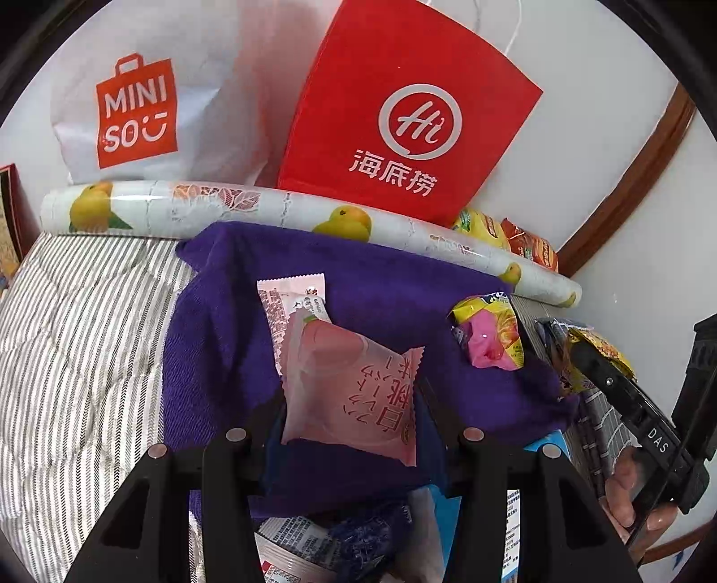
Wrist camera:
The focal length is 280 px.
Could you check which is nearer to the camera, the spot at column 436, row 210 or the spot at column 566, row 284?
the spot at column 436, row 210
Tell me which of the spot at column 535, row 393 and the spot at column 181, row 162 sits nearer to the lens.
the spot at column 181, row 162
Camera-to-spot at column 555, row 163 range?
around 35.6 cm
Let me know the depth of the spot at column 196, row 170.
around 19.1 cm
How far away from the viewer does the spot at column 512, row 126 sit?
around 21.2 cm
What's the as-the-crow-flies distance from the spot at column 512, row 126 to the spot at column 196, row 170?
around 32.2 cm
